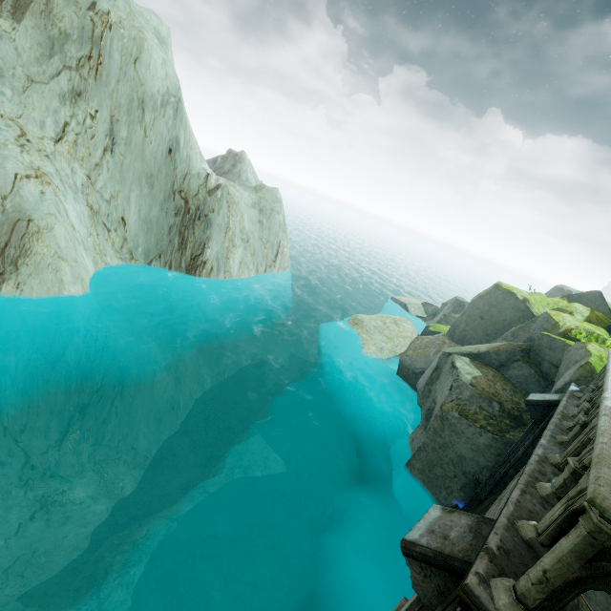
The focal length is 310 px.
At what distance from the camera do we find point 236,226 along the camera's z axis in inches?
861

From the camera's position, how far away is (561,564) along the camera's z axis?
7.09ft

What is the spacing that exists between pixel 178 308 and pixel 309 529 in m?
14.4

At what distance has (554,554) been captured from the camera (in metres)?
2.22

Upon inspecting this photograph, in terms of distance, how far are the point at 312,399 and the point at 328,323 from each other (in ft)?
20.8

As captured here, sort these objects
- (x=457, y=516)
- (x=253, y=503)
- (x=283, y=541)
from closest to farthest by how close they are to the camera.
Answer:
(x=457, y=516) < (x=283, y=541) < (x=253, y=503)

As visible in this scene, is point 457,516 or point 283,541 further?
point 283,541

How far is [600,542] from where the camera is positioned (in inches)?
79.2

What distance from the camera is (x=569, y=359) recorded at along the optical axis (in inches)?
394

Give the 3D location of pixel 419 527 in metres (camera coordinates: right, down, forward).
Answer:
(1.34, 2.61, 3.59)

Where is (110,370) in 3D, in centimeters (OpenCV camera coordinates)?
(-983, 329, 1538)

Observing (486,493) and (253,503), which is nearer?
(486,493)

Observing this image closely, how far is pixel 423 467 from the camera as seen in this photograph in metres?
10.9

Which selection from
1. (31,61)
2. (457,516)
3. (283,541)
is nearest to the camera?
(457,516)

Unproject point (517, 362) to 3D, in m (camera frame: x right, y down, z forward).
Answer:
(8.35, 2.23, 12.02)

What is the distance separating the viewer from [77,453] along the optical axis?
1474 cm

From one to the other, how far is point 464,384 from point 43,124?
21.6m

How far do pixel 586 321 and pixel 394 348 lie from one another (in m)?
9.93

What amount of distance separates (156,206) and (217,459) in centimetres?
1609

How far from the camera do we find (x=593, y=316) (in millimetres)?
14086

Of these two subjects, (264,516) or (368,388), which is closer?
(264,516)

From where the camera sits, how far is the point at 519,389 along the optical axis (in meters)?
11.2

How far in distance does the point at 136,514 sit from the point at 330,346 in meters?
13.7
